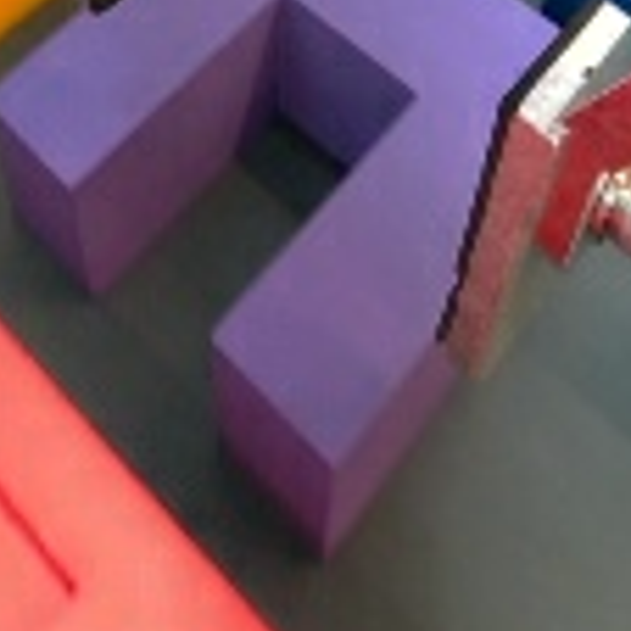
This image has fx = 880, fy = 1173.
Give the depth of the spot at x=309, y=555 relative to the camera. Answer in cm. 17.5 centimetres
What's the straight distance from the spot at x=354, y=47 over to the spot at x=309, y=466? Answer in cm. 7.8 centimetres
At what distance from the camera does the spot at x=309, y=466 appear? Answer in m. 0.157 metres
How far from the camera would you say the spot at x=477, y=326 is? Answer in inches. 4.8 inches
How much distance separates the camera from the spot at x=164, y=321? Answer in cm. 19.8 centimetres
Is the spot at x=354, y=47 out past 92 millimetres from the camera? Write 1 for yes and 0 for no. 1
